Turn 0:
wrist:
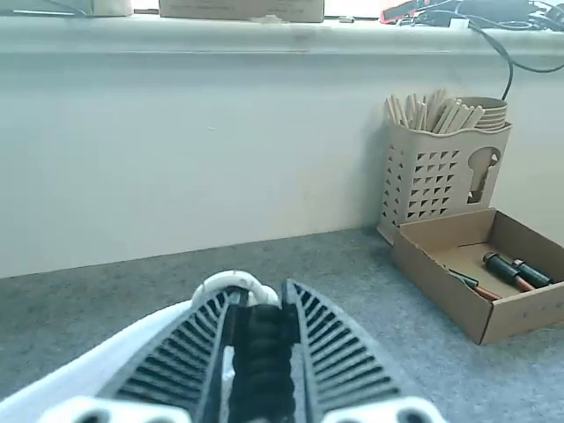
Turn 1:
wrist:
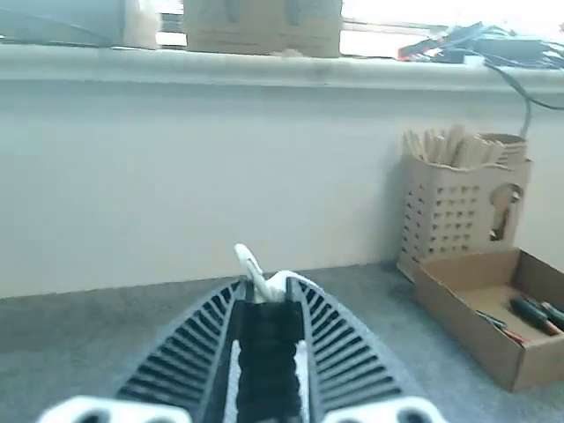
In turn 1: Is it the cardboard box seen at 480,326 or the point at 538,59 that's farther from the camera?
point at 538,59
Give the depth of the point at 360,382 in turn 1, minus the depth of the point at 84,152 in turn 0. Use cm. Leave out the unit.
-43.6
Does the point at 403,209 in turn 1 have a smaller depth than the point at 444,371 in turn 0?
No
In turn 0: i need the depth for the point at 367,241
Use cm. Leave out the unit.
68.4
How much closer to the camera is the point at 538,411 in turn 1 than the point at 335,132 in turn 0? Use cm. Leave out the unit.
23.5
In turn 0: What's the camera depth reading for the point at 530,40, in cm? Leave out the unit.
63.6
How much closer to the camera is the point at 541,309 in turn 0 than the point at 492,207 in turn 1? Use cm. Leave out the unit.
10.9
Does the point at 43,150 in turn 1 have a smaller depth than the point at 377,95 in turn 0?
Yes
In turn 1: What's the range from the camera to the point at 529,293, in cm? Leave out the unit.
57.9
